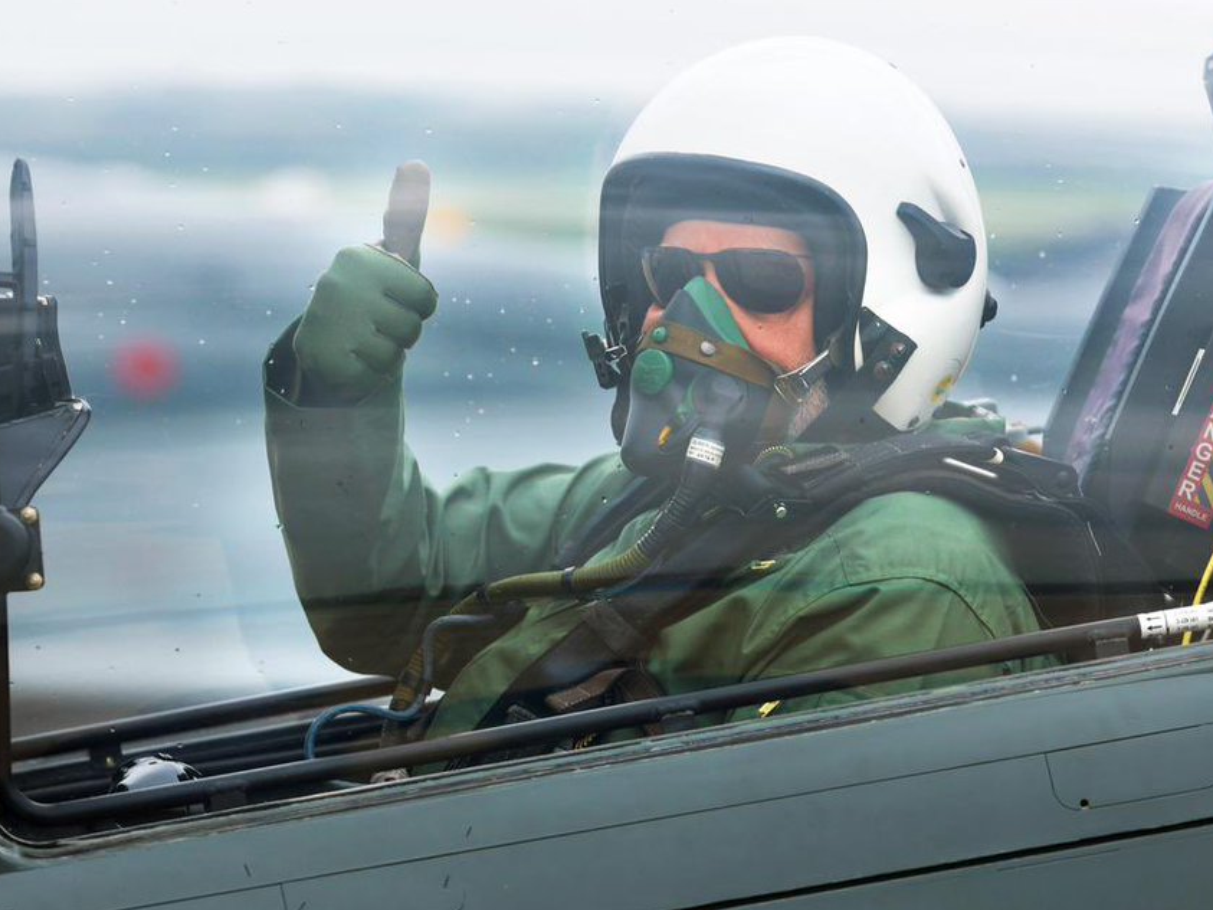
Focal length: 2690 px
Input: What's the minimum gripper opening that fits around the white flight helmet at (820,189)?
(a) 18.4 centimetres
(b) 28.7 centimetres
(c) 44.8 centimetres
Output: (b) 28.7 centimetres
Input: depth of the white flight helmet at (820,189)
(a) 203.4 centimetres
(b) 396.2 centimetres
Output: (a) 203.4 centimetres
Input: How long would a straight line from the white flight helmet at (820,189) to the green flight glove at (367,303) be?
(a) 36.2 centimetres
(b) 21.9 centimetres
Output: (a) 36.2 centimetres
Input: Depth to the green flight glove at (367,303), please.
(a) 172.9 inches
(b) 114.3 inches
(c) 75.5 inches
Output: (c) 75.5 inches
